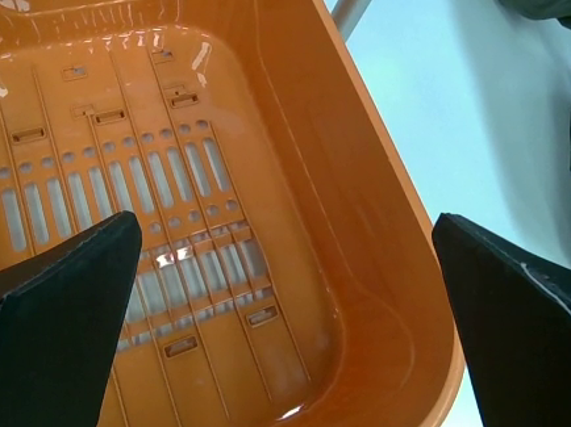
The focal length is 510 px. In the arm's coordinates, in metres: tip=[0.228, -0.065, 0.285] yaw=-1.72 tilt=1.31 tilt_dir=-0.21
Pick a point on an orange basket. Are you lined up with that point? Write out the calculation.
Orange basket: pixel (98, 49)
Going straight down, the gripper lands at: (213, 332)
Gap right in the image ~ -0.120 m
Gap up in the image ~ 0.232 m
Image right, in the arm's axes = (cos(yaw), sin(yaw)) = (cos(-1.72), sin(-1.72)) = (-0.149, -0.989)
Image up, in the arm's axes = (-sin(yaw), cos(yaw)) = (0.989, -0.149)
Move = gap right * image right + gap up * image up = -0.120 * (-0.149, -0.989) + 0.232 * (0.989, -0.149) = (0.247, 0.084) m
New position = tip + move = (0.228, -0.065) + (0.247, 0.084) = (0.475, 0.019) m
Distance to move = sqrt(0.247**2 + 0.084**2) = 0.261 m
Lined up (within 0.02 m)? 0.261 >= 0.02, so no
